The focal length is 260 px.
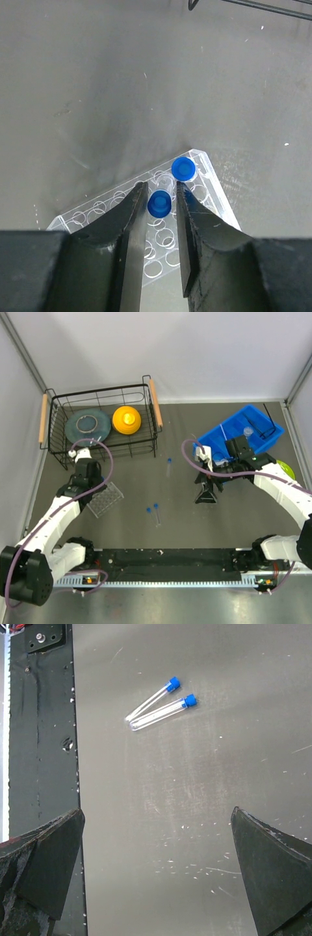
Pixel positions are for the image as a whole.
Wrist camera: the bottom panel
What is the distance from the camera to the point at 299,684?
0.271 metres

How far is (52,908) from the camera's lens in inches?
4.31

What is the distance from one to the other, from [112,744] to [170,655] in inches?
5.38

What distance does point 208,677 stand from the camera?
1.006ft

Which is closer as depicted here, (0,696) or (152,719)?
(152,719)

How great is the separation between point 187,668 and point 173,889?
26.5cm

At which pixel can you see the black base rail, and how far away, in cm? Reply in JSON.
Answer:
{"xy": [41, 741], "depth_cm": 37.1}

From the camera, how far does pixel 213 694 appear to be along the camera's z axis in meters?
0.301

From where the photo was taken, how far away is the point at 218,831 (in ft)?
0.903

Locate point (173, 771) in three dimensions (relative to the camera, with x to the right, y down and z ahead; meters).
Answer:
(0.021, -0.010, 0.303)

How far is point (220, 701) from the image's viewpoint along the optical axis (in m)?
0.297

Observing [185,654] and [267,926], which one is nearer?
[267,926]

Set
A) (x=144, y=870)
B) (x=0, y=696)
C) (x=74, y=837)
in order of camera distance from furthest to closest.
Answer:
(x=0, y=696)
(x=144, y=870)
(x=74, y=837)

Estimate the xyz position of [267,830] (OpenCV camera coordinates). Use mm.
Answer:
(48, 22, 107)

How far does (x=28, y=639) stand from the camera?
1.331 feet

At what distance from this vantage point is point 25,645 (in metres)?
0.406

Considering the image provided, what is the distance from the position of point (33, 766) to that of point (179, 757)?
8.45 inches

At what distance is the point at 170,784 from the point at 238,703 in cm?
12.2
